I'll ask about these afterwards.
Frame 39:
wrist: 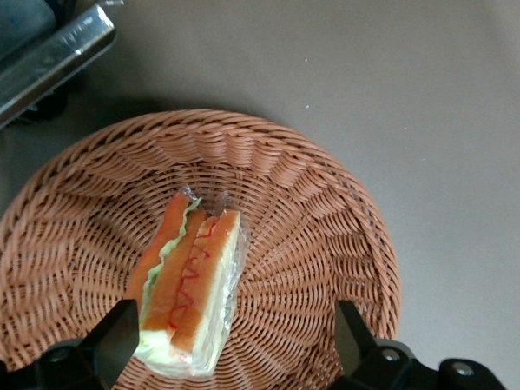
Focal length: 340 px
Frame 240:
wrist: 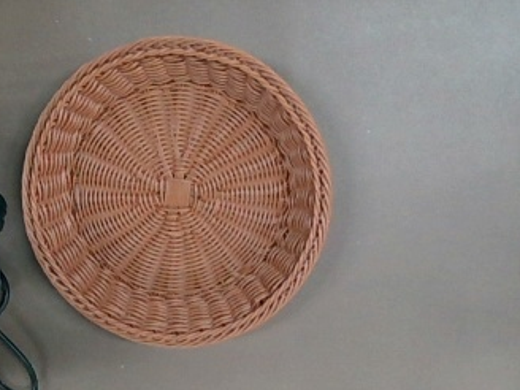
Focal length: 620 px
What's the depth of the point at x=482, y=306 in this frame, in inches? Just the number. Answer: 26.2
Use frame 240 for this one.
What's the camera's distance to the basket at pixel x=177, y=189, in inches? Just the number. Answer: 24.2
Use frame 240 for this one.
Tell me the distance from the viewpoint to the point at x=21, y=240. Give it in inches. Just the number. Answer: 24.6
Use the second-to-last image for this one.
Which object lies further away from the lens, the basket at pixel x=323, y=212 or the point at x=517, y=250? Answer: point at x=517, y=250
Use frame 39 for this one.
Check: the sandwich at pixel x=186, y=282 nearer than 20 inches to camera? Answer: Yes
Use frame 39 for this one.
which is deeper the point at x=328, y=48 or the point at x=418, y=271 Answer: point at x=418, y=271
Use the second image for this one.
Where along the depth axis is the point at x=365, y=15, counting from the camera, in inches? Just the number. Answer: 24.5
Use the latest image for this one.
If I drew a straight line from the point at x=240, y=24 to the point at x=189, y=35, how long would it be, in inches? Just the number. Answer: 2.0
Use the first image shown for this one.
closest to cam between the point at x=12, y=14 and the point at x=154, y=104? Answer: point at x=12, y=14
